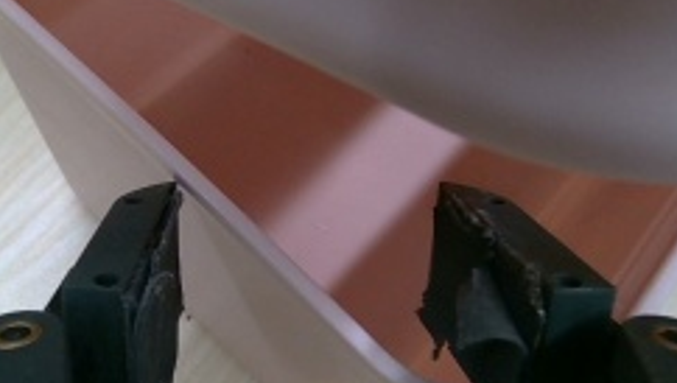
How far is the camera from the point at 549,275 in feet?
0.258

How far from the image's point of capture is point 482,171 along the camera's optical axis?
25.1cm

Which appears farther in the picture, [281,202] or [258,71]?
[258,71]

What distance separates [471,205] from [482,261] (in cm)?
1.2

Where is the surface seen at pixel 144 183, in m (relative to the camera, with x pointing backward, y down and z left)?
(-0.123, -0.002, 0.041)

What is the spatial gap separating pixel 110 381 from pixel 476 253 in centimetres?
5.6

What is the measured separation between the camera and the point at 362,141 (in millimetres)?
249

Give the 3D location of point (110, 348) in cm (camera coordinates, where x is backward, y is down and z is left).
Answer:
(-6.9, 1.9, 2.7)

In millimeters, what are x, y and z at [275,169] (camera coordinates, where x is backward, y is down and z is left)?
(-237, -9, 25)

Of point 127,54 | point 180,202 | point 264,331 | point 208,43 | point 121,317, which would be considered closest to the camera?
point 121,317

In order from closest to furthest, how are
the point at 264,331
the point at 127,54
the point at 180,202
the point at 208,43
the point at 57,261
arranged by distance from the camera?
the point at 180,202 < the point at 264,331 < the point at 57,261 < the point at 127,54 < the point at 208,43

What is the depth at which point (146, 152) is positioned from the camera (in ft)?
0.320

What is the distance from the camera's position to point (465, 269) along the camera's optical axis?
0.098 meters

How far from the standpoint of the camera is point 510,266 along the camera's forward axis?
0.280 ft

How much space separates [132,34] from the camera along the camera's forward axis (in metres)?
0.227

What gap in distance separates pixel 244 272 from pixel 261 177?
13.9 centimetres

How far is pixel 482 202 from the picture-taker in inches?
4.04

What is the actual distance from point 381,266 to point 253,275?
0.446ft

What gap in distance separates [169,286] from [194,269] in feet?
0.197

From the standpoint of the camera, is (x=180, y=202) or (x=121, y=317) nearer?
(x=121, y=317)

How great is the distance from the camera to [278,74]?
0.841 feet

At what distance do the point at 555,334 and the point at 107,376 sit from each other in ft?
0.177
